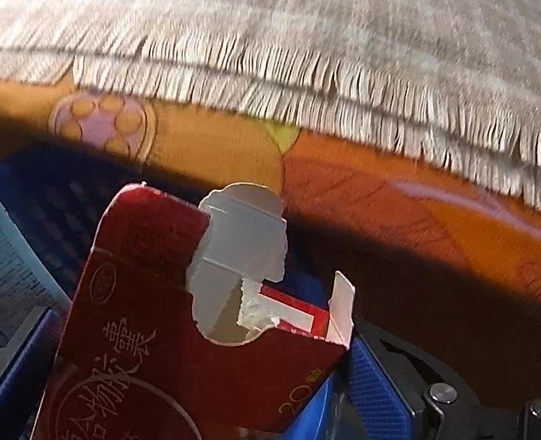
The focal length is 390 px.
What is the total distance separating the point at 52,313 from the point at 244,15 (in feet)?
0.54

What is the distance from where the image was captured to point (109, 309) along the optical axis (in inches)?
3.58

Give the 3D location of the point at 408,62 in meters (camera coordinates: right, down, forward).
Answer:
(0.072, -0.076, 0.177)

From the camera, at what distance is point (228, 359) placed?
9.7cm

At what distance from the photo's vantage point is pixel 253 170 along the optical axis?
147 millimetres

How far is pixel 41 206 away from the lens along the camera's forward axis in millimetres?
238

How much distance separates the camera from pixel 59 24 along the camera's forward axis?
0.18 m

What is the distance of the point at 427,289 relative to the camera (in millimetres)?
155

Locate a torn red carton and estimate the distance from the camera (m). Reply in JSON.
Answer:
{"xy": [163, 385], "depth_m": 0.096}

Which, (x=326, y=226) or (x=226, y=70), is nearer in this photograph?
(x=326, y=226)

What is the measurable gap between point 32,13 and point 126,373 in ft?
0.73

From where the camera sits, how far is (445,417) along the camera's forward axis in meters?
0.07

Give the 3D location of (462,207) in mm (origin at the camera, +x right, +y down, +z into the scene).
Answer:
(80, -4, 148)

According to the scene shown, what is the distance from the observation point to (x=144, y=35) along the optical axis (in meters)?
0.17

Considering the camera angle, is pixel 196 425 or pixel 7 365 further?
pixel 196 425

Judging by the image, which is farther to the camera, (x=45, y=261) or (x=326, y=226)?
(x=45, y=261)

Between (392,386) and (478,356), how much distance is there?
18.0 cm

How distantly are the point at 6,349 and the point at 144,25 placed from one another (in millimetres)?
168
